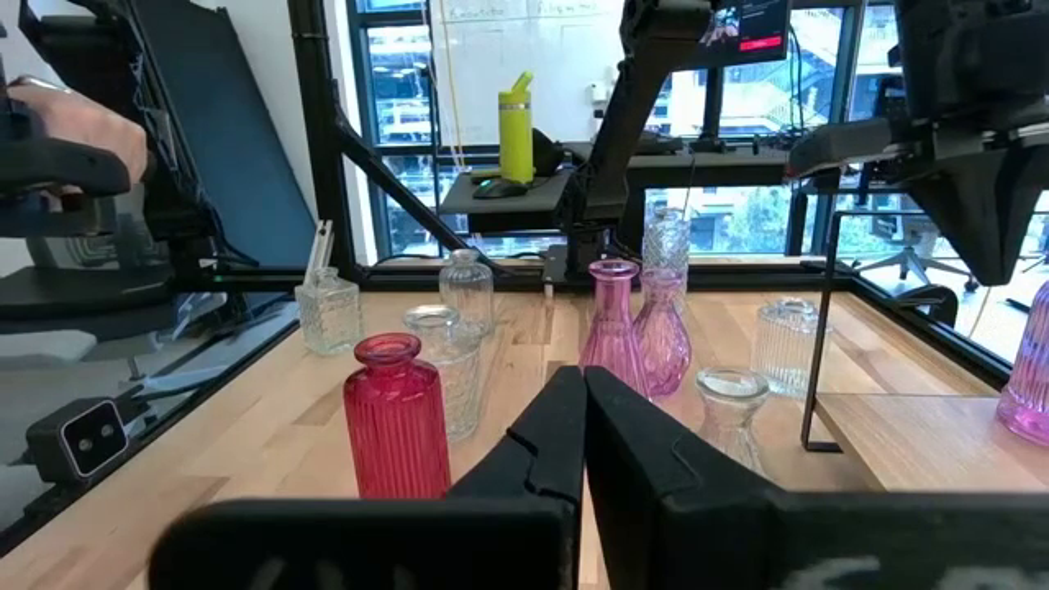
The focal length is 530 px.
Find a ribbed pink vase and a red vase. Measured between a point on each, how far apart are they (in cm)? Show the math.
Ribbed pink vase: pixel (610, 351), depth ≈ 38.4 cm
Red vase: pixel (390, 392), depth ≈ 27.3 cm
Difference across the image ≈ 12.8 cm
Depth difference = 38.4 - 27.3 = 11.1 cm
Straight-line distance = sqrt(difference across the image^2 + depth difference^2) = sqrt(12.8^2 + 11.1^2) = 16.9 cm
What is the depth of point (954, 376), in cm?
50.3
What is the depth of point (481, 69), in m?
3.10
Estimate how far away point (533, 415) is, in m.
0.08
